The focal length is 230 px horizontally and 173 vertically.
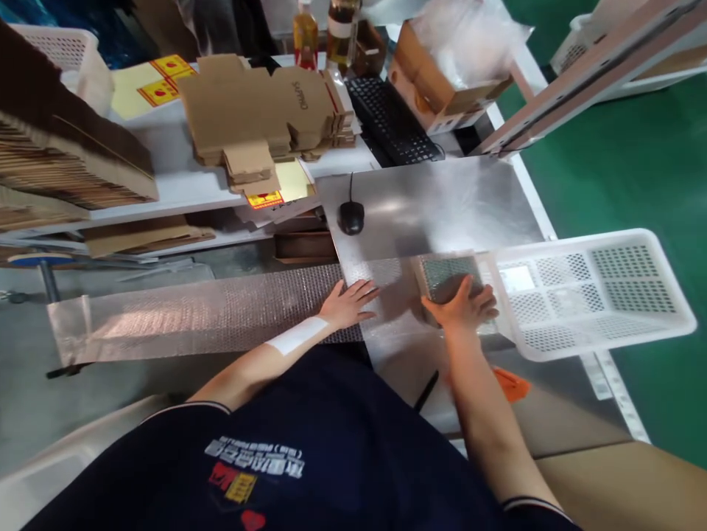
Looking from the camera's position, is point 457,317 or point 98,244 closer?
point 457,317

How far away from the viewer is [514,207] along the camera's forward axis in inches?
26.52

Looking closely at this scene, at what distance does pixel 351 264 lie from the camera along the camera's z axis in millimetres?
590

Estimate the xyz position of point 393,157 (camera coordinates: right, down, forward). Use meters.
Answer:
(0.115, -0.421, 0.685)

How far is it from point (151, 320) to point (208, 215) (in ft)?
2.432

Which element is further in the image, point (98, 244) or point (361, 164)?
point (98, 244)

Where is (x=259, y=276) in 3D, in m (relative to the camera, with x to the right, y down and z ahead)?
(-0.257, 0.039, 0.612)

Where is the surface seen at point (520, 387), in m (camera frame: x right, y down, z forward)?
(0.361, 0.351, 0.550)

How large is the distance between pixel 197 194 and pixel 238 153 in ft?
0.713

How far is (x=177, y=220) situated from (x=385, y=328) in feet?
2.915

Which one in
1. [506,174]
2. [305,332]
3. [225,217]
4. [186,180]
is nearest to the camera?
[305,332]

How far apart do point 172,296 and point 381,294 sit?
60.9cm

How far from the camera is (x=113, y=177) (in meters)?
0.448

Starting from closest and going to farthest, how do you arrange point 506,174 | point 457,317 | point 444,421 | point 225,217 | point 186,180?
point 457,317 < point 444,421 < point 186,180 < point 506,174 < point 225,217

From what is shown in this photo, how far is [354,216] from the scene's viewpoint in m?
0.589

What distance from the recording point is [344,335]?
57.0cm

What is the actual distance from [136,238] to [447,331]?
1104mm

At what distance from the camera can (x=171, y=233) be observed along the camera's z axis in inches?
32.55

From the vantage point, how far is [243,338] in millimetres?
584

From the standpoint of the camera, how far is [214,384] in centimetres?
30.4

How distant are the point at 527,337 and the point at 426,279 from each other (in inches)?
11.70

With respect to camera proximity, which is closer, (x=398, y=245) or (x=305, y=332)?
(x=305, y=332)

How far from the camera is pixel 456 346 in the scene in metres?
0.456
